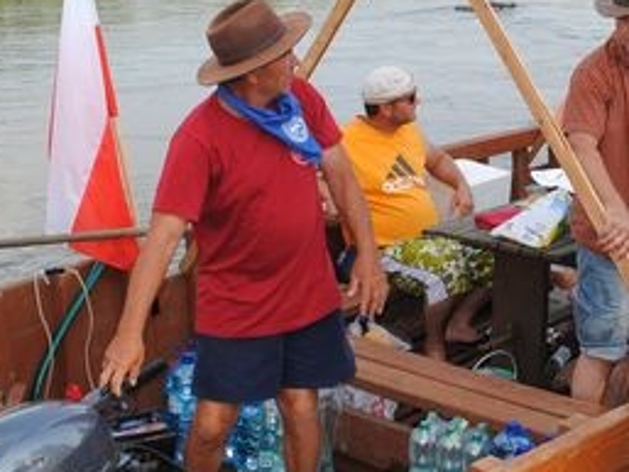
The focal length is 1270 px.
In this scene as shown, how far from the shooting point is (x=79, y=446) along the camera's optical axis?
4.06 meters

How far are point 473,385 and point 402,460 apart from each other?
1.32 ft

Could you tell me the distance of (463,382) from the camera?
16.5ft

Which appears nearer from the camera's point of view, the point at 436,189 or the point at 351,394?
the point at 351,394

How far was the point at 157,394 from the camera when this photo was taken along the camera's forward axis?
568 centimetres

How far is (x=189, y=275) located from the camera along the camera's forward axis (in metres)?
5.89

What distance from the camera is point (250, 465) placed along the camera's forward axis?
5133 millimetres

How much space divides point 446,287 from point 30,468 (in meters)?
2.37

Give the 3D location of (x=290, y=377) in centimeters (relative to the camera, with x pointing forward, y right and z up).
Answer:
(428, -8, -47)

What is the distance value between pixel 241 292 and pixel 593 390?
1.60 meters

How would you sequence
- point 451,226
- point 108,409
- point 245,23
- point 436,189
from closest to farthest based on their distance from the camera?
point 245,23
point 108,409
point 451,226
point 436,189

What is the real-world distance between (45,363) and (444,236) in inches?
70.2

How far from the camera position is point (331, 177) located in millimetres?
4332

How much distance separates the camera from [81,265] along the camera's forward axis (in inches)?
223

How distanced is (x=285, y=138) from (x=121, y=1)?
27.8 m

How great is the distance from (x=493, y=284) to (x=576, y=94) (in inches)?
53.4

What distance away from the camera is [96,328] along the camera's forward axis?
5.75m

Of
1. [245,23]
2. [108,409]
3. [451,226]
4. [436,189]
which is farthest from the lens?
[436,189]

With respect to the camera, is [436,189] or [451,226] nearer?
[451,226]

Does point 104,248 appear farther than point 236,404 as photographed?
Yes

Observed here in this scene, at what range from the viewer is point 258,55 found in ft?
12.7

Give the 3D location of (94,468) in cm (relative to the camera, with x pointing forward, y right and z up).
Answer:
(409, -67, -71)

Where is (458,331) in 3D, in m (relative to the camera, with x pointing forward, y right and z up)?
(5.95, 0.68, -0.45)
